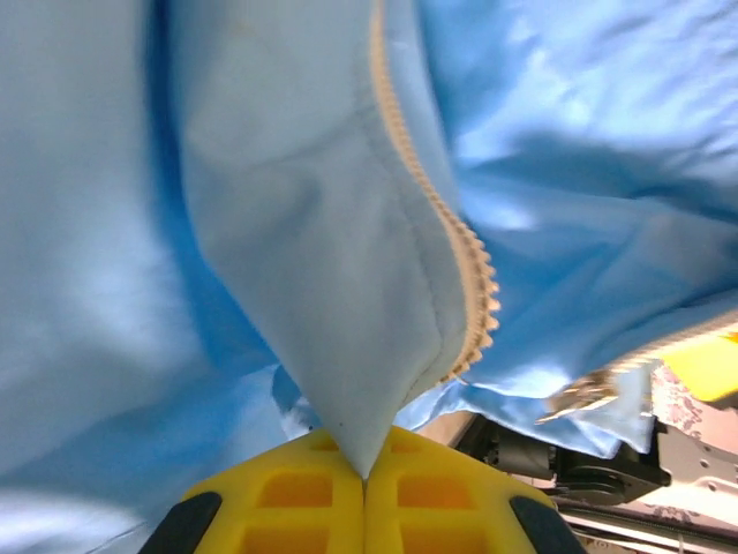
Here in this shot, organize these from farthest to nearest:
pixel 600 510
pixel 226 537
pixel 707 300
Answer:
pixel 600 510 > pixel 707 300 > pixel 226 537

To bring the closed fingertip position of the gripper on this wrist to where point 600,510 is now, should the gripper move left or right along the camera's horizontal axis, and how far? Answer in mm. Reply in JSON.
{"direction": "right", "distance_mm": 360}

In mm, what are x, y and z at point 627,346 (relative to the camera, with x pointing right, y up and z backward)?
(90, -22, -152)

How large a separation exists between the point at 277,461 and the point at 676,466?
442 mm

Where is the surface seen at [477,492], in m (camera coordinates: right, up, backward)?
(0.017, -0.031, -0.066)

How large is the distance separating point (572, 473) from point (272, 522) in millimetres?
432

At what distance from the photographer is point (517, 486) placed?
0.067m

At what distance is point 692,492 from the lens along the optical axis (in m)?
0.378

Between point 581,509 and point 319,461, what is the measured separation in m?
0.766

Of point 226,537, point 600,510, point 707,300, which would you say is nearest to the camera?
point 226,537

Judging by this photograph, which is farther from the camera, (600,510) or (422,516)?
(600,510)

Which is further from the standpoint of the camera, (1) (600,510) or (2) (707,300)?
(1) (600,510)

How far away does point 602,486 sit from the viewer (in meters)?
0.391

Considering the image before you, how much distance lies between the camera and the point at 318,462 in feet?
0.242

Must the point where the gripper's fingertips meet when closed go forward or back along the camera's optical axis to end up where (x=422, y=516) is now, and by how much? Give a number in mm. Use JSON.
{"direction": "back", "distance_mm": 34}

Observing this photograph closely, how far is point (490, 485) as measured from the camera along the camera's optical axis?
6.7 cm

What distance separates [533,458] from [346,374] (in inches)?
16.60

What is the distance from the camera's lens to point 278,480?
0.072 meters

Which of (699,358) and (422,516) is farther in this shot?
(699,358)

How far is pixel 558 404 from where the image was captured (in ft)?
0.563

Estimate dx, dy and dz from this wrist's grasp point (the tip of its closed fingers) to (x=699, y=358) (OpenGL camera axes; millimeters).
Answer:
(121, 6, -68)

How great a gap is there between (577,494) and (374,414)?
419 millimetres

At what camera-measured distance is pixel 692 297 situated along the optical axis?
6.02 inches

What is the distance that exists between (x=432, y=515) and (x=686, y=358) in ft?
0.496

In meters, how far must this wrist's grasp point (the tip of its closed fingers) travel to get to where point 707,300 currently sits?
0.131

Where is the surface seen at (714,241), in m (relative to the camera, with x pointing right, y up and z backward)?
(0.127, 0.014, -0.162)

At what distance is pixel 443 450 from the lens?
78 millimetres
